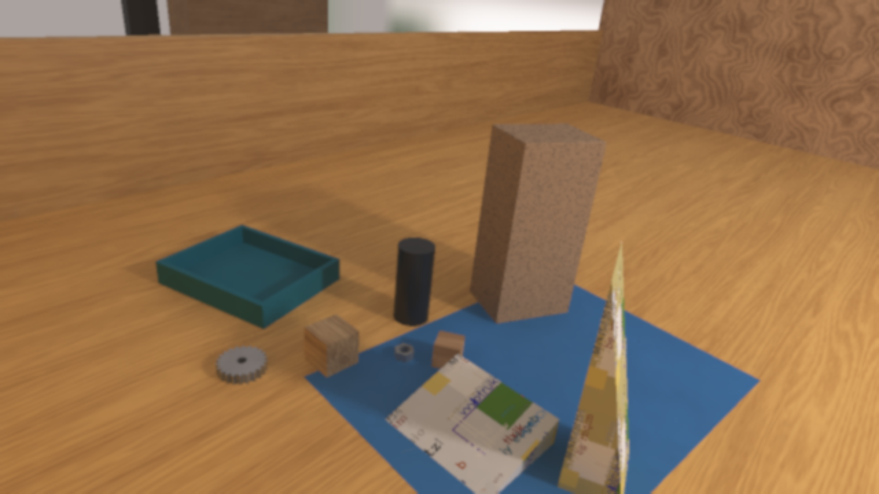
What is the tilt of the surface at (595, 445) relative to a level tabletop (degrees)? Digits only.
90
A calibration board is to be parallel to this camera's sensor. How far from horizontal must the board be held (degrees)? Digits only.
64
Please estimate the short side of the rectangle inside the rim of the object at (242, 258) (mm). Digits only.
108
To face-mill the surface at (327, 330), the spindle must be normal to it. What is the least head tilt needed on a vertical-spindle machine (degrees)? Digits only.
0
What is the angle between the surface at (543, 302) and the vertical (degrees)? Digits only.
0
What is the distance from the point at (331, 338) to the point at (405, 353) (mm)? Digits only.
72
